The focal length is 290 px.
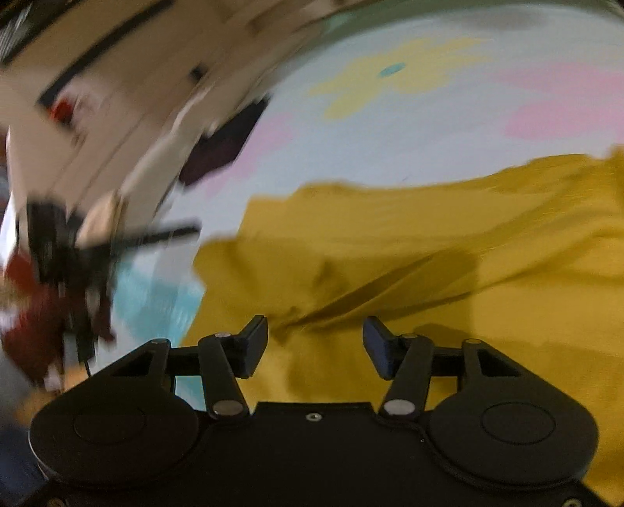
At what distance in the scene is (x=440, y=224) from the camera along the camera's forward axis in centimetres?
19.8

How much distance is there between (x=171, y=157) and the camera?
0.622m

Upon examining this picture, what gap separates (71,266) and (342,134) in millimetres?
333

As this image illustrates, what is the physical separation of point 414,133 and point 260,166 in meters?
0.242

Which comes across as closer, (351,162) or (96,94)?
(351,162)

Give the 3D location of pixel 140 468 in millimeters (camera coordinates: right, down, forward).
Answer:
(-31, 37, 34)

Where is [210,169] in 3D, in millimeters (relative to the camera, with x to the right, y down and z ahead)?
(-211, -177, 530)

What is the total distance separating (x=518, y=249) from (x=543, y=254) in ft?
0.057

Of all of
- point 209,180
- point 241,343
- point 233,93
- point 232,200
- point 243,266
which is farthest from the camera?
point 233,93

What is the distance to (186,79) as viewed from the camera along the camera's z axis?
0.821m

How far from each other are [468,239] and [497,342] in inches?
2.85

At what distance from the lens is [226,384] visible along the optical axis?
6.6 cm

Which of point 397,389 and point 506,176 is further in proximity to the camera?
point 506,176

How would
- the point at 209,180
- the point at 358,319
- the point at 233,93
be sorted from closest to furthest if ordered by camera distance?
the point at 358,319
the point at 209,180
the point at 233,93

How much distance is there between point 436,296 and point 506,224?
72 mm

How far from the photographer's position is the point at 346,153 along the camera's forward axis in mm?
321

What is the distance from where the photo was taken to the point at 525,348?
126 mm

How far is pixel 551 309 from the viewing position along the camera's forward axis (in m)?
0.125

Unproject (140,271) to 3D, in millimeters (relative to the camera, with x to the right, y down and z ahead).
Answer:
(-334, 23, 480)

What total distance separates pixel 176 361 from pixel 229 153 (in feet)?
1.673

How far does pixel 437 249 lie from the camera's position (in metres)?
0.183

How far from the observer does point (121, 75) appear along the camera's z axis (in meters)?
0.654

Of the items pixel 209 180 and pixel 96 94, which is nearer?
pixel 209 180
